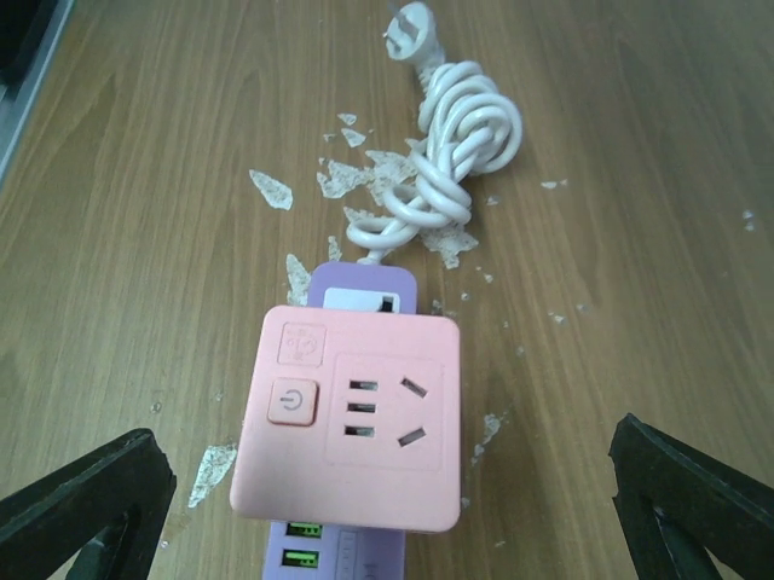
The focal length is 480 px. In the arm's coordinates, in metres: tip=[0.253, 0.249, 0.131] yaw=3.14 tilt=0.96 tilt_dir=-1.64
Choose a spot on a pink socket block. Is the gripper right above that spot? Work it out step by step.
Pink socket block: pixel (375, 462)
Spot straight below the gripper: (381, 475)
Gap right in the picture ≈ -0.002 m
Gap up in the picture ≈ 0.003 m
Picture right, in the arm's axes = (cos(yaw), sin(yaw)) = (cos(3.14), sin(3.14)) = (-1.000, 0.002)
Picture up, in the arm's axes = (-sin(yaw), cos(yaw)) = (-0.002, -1.000)
Move = gap right × picture right + gap up × picture up = -0.002 × (-1.000, 0.002) + 0.003 × (-0.002, -1.000) = (0.002, -0.003) m
Target = tip + move = (0.253, 0.249) + (0.002, -0.003) = (0.255, 0.246) m
Distance to move = √(0.002² + (-0.003)²) = 0.004 m
Lined up (within 0.02 m)? 0.004 < 0.02, so yes
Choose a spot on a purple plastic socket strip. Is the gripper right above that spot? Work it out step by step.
Purple plastic socket strip: pixel (302, 550)
Spot straight below the gripper: (381, 475)
Gap right in the picture ≈ -0.024 m
Gap up in the picture ≈ -0.017 m
Picture right, in the arm's axes = (cos(yaw), sin(yaw)) = (cos(3.14), sin(3.14)) = (-1.000, 0.002)
Picture up, in the arm's axes = (-sin(yaw), cos(yaw)) = (-0.002, -1.000)
Move = gap right × picture right + gap up × picture up = -0.024 × (-1.000, 0.002) + (-0.017) × (-0.002, -1.000) = (0.024, 0.017) m
Target = tip + move = (0.253, 0.249) + (0.024, 0.017) = (0.277, 0.266) m
Distance to move = √(0.024² + 0.017²) = 0.029 m
Lined up (within 0.02 m)? 0.029 ≥ 0.02, so no
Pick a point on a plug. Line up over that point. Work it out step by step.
Plug: pixel (413, 39)
Spot straight below the gripper: (381, 475)
Gap right in the picture ≈ 0.023 m
Gap up in the picture ≈ 0.252 m
Picture right, in the arm's axes = (cos(yaw), sin(yaw)) = (cos(3.14), sin(3.14)) = (-1.000, 0.002)
Picture up, in the arm's axes = (-sin(yaw), cos(yaw)) = (-0.002, -1.000)
Move = gap right × picture right + gap up × picture up = 0.023 × (-1.000, 0.002) + 0.252 × (-0.002, -1.000) = (-0.024, -0.252) m
Target = tip + move = (0.253, 0.249) + (-0.024, -0.252) = (0.229, -0.003) m
Distance to move = √((-0.024)² + (-0.252)²) = 0.253 m
Already lined up (within 0.02 m)? 0.253 ≥ 0.02, so no
